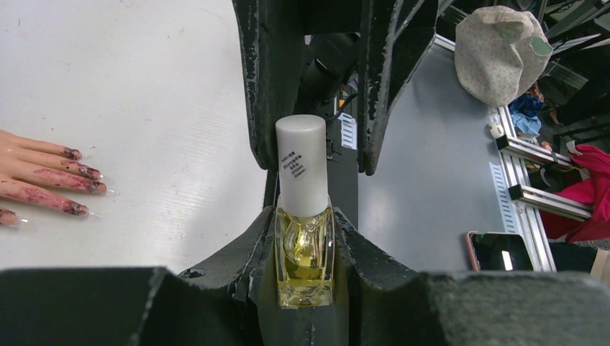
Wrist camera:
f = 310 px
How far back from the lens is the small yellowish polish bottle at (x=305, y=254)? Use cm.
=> It's about 11.2 centimeters away.
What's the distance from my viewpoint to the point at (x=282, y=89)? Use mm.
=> I'd estimate 116 millimeters.
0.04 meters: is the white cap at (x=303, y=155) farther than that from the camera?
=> yes
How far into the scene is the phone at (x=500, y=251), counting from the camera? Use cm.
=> I'd estimate 57.1 centimeters.
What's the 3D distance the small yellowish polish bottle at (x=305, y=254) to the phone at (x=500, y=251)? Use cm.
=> Roughly 59.1 centimeters.
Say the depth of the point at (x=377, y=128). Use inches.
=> Around 3.8 inches.
